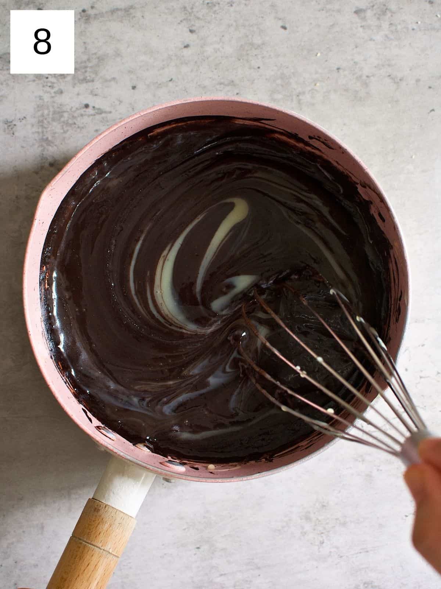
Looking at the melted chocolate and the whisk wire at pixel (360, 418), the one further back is the melted chocolate.
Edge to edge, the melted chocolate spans 17cm.
